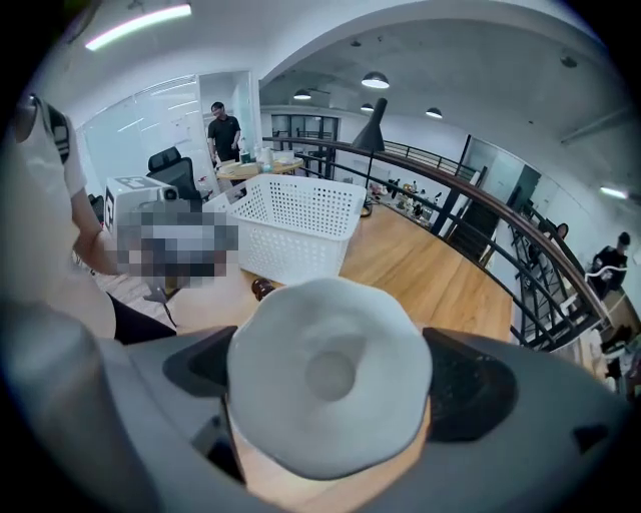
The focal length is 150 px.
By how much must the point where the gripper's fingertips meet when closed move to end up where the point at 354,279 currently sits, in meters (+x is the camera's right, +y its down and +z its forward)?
(0.083, 0.016, 0.331)

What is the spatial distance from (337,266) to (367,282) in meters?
0.184

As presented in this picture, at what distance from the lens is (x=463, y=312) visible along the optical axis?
1.177ft

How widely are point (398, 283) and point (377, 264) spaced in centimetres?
9.2

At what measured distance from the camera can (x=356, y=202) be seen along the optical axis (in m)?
0.423

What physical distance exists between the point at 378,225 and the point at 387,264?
0.228 m

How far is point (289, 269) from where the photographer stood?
13.21 inches

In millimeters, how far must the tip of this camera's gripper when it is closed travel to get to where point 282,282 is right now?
312

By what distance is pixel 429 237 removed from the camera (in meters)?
0.614

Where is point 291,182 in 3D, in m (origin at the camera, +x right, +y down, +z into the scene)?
(-0.116, -0.232, 0.445)

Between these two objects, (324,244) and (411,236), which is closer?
(324,244)

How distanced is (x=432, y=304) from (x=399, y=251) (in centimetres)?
22.2

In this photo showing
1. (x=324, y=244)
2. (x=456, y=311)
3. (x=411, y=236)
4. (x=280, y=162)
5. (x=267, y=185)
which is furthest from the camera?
(x=280, y=162)

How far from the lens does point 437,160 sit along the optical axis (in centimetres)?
456.2

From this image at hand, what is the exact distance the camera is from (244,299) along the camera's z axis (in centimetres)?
36.7

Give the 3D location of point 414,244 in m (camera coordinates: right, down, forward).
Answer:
(0.352, -0.045, 0.570)

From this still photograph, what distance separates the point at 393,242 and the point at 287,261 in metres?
0.432

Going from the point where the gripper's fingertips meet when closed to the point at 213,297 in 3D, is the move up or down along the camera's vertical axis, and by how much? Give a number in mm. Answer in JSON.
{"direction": "down", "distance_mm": 64}

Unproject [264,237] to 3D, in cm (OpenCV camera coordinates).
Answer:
(-12.4, -3.5, 28.0)

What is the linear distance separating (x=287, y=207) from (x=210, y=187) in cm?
297.8

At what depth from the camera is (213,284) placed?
0.388m

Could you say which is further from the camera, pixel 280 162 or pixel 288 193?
pixel 280 162

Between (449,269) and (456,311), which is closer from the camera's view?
(456,311)

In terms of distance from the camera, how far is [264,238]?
0.283 metres

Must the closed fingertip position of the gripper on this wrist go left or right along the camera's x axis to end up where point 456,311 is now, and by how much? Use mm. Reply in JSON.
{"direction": "right", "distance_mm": 397}

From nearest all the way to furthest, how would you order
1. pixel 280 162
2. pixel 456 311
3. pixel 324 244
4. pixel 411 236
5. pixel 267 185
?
pixel 324 244, pixel 456 311, pixel 267 185, pixel 411 236, pixel 280 162

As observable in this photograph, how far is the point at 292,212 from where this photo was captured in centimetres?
51.6
